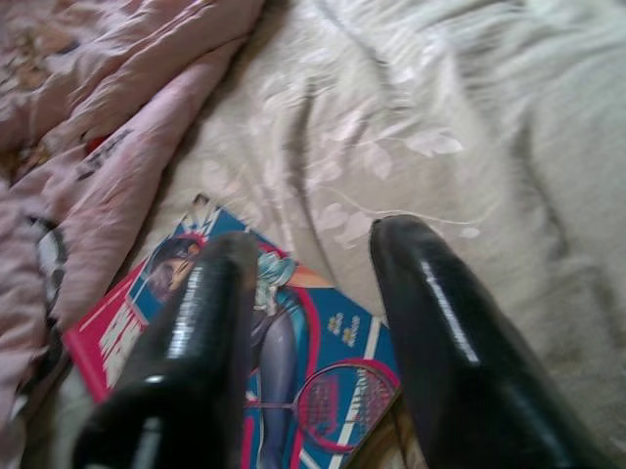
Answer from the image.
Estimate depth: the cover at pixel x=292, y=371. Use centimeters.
21.1 centimetres or so.

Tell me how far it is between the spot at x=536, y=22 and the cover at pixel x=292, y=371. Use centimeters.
That's roughly 34.1 centimetres.

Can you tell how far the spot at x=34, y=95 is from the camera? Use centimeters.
The depth is 43.6 centimetres.

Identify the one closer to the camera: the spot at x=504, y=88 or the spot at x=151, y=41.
The spot at x=504, y=88, by the look of it.

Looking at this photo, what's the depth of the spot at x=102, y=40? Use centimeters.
It's about 44.2 centimetres away.

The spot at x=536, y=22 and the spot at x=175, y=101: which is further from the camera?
The spot at x=175, y=101 sits farther back.

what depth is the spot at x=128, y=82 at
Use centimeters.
Depth: 41.7 centimetres.

